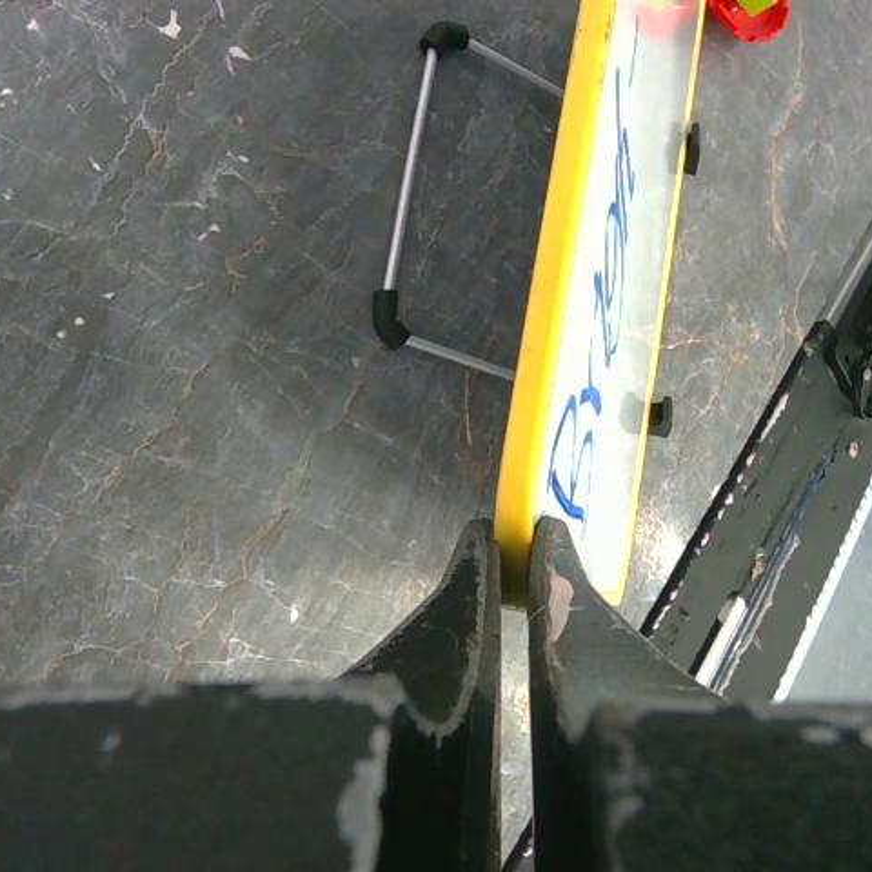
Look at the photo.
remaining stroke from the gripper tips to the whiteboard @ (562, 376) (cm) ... 1.4
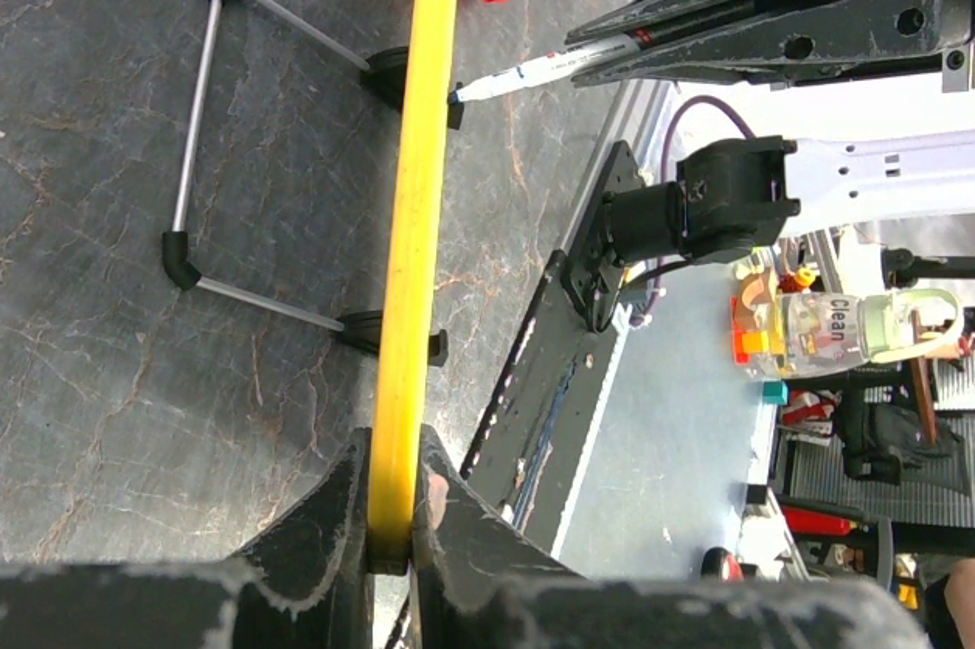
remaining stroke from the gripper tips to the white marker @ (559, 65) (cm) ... 17.9
